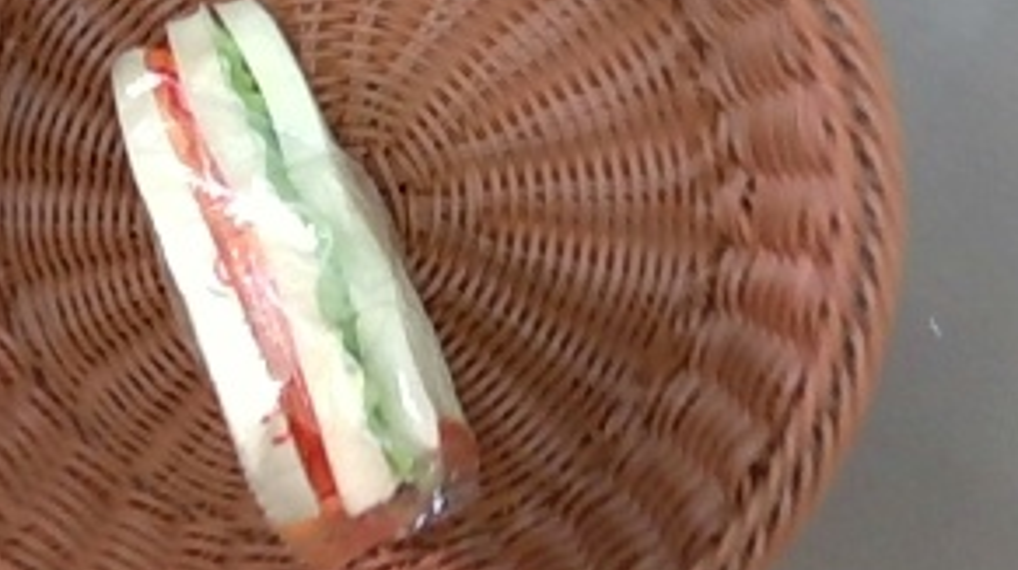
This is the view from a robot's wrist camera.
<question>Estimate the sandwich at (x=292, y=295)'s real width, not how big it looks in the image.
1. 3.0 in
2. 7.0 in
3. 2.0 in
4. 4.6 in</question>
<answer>3</answer>
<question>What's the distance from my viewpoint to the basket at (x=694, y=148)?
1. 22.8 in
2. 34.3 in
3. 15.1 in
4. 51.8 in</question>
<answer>3</answer>
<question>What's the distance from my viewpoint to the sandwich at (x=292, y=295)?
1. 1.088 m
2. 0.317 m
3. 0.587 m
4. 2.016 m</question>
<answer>2</answer>
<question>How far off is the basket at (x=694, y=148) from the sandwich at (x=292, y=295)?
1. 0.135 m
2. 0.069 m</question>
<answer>1</answer>
